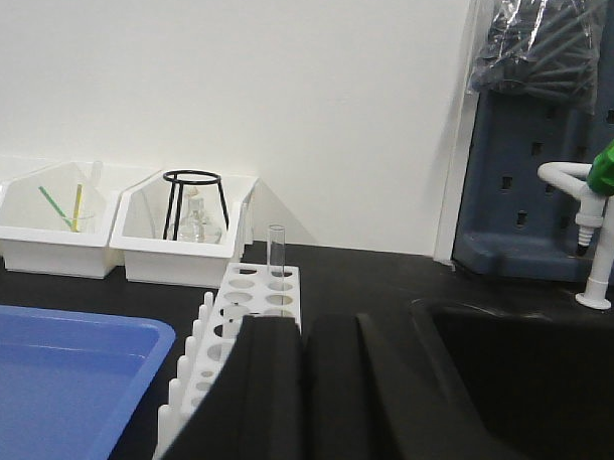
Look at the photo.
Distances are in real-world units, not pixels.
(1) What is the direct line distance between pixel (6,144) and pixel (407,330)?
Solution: Just about 70.1 centimetres.
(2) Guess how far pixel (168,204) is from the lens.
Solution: About 76.3 centimetres.
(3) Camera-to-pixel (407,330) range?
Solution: 58.8 centimetres or so.
